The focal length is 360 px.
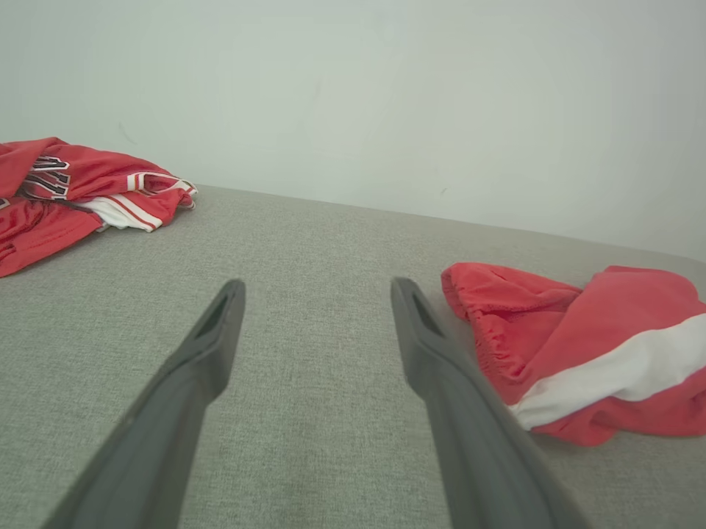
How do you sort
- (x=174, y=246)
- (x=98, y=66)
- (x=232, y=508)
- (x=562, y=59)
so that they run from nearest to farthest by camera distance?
(x=232, y=508), (x=174, y=246), (x=98, y=66), (x=562, y=59)

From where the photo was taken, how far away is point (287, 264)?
1.077 feet

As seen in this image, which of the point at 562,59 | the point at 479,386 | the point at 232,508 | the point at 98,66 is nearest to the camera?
the point at 479,386

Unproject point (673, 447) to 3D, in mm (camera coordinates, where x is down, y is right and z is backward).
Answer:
(125, 219, -249)

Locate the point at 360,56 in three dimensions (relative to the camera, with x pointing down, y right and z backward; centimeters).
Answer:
(-34.0, 1.1, -59.5)

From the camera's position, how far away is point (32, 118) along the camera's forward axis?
57.2 cm

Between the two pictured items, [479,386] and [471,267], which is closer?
[479,386]

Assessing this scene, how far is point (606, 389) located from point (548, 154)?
59.8 cm

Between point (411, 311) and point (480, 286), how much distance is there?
19.1 cm

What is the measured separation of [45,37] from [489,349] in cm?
78.4

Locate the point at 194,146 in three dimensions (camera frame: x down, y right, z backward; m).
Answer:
(-0.215, -0.287, -0.626)

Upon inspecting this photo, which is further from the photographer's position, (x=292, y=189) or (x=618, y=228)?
(x=618, y=228)

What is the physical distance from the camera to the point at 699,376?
25.3 cm

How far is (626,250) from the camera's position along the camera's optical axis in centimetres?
56.0

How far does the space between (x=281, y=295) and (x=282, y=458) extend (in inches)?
5.20

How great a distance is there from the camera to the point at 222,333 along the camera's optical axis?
8.5 cm

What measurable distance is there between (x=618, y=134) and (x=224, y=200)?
2.330 feet

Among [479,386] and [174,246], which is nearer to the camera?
[479,386]

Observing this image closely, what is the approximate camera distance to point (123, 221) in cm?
32.5

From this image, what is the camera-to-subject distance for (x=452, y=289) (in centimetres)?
29.4

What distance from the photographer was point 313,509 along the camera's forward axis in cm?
17.3

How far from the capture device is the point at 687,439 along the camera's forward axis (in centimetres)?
25.6

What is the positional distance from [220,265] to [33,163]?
0.193 meters
